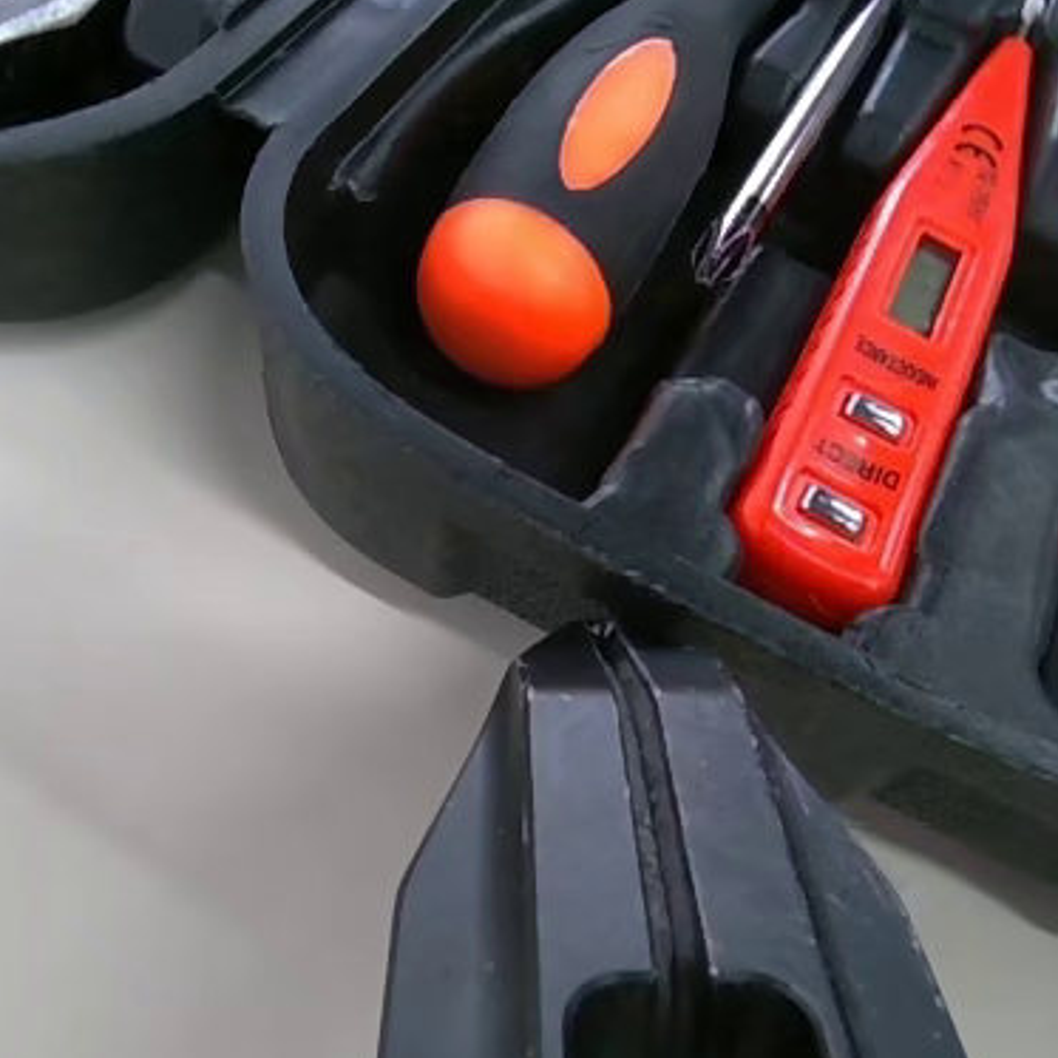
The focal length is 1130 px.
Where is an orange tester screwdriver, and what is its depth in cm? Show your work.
Location: (565, 208)
Endpoints: (526, 92), (689, 194)
Size in the image = √((689 - 526)² + (194 - 92)²) = 192 px
Physical size ≈ 2.0 cm
Depth = focal length × physical size / size in the image = 1130 × 2.0 / 192 = 11.8 cm
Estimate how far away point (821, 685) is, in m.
0.090
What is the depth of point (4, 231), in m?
0.107
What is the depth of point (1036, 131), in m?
0.141
